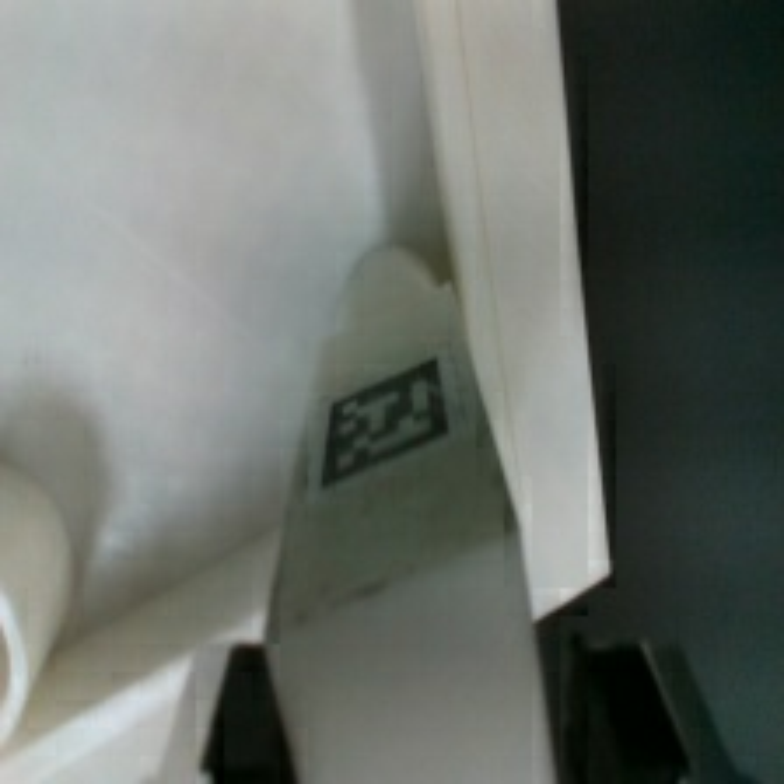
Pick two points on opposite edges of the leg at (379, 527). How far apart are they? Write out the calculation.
Physical span: about 2.8 cm
Edge pixels: (286, 541), (507, 509)
Apparent span = sqrt((507 - 286)^2 + (541 - 509)^2) = 223 px
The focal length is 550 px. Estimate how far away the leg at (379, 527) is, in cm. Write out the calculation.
Depth = focal length * physical span / apparent span = 550 * 2.8 / 223 = 6.9 cm
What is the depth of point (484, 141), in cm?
12.1
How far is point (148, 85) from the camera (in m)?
0.137
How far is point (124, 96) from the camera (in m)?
0.137
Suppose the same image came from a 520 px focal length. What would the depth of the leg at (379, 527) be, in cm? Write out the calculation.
Depth = focal length * physical span / apparent span = 520 * 2.8 / 223 = 6.5 cm
